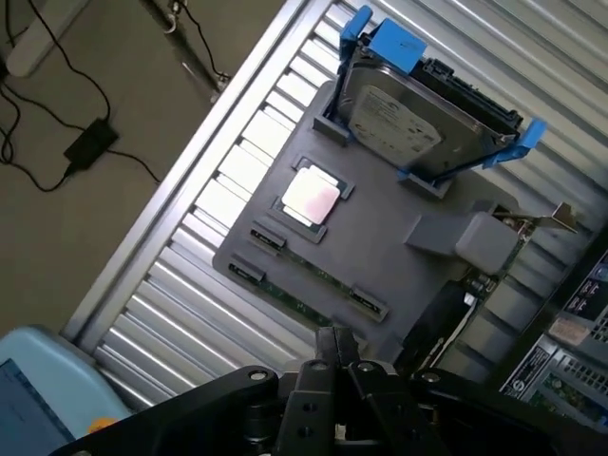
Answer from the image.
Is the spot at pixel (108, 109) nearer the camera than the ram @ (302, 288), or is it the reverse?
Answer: The ram @ (302, 288)
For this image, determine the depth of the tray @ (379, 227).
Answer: About 346 mm
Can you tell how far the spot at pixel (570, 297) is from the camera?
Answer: About 335 mm
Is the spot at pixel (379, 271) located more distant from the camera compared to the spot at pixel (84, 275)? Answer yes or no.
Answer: No
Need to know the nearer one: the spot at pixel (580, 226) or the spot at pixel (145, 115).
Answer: The spot at pixel (580, 226)
